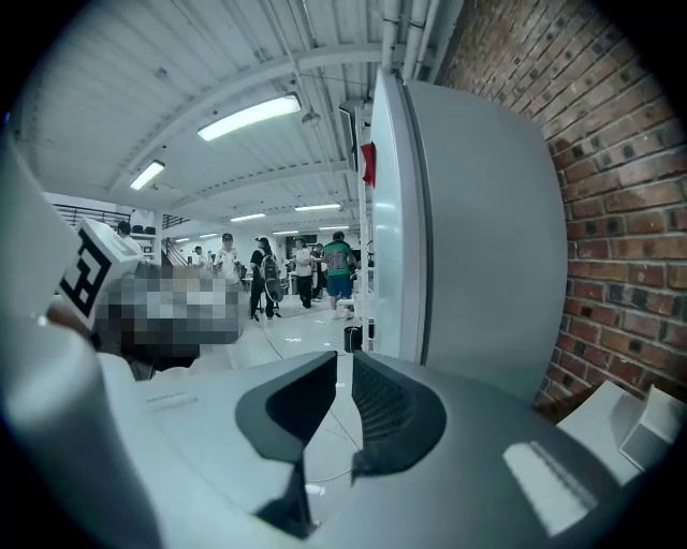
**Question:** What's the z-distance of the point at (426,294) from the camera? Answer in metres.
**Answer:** 0.270

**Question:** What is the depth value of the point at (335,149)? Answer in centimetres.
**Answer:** 233.1

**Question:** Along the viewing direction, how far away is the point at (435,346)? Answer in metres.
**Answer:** 0.275

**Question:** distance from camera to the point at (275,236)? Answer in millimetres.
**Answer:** 3742

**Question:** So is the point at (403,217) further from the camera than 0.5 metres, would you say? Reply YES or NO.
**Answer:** NO

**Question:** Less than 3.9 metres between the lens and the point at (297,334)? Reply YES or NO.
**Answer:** YES

